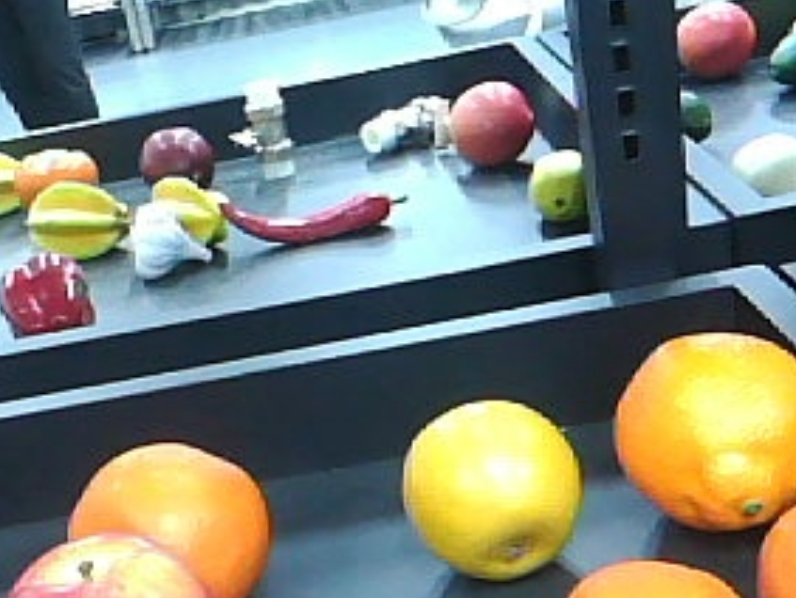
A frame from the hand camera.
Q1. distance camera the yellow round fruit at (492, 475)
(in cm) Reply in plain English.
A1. The range from the camera to the yellow round fruit at (492, 475) is 62.9 cm.

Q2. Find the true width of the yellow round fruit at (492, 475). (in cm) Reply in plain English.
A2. The real width of the yellow round fruit at (492, 475) is roughly 8.2 cm.

